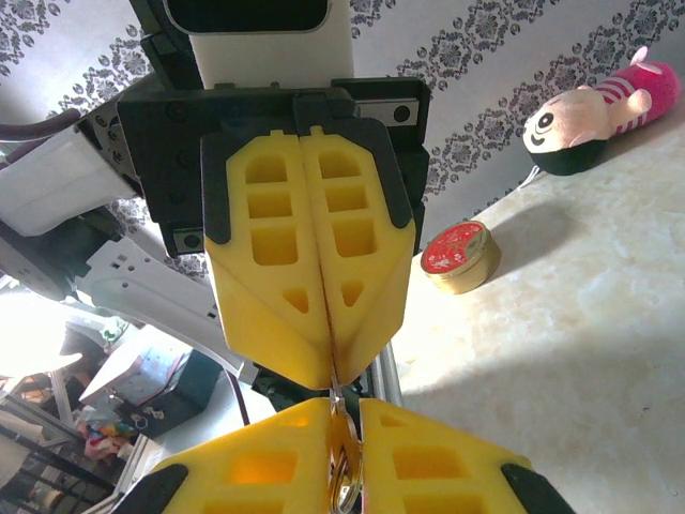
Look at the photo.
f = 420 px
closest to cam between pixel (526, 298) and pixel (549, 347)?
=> Pixel (549, 347).
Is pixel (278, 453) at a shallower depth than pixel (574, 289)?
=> Yes.
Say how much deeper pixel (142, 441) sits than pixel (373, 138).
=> About 27.0 inches.
